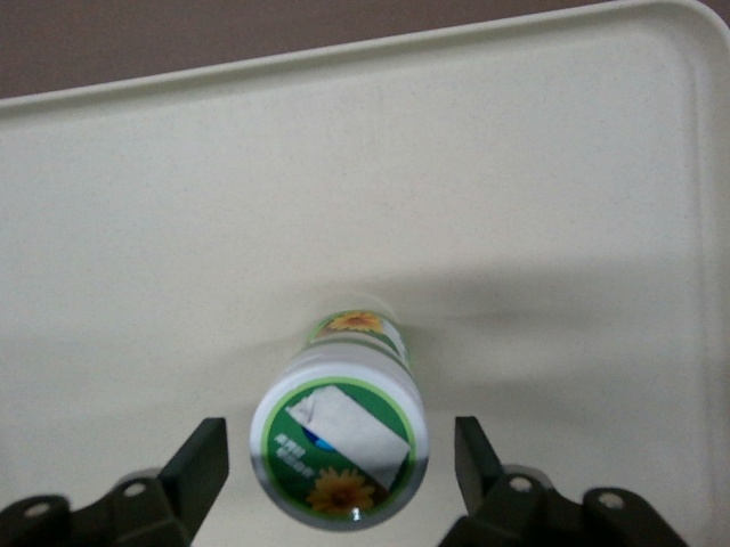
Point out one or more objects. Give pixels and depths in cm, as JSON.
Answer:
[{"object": "cream tray", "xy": [343, 171], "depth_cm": 20.3}, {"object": "green gum", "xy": [339, 451], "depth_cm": 13.1}]

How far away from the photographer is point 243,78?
19.9 cm

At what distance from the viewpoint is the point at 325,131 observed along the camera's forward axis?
7.91 inches

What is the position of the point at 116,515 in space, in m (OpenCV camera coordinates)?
(-0.053, 0.050, 0.090)

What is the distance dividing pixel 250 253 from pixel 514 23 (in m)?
0.155

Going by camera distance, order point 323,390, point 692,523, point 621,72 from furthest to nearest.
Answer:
1. point 692,523
2. point 621,72
3. point 323,390

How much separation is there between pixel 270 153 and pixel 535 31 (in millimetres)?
129

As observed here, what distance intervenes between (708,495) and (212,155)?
0.291 metres

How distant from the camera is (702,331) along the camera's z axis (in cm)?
20.6

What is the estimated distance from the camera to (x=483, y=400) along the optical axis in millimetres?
215

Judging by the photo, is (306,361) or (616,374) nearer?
(306,361)

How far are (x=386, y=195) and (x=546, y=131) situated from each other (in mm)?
78

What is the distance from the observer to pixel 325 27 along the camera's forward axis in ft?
0.646

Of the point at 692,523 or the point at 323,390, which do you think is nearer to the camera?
the point at 323,390

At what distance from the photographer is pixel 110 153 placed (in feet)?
0.673

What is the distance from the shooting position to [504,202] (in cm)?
20.3

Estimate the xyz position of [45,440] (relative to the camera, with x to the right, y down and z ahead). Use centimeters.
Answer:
(-16.7, 8.6, 22.4)

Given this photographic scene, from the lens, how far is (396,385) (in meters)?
0.130
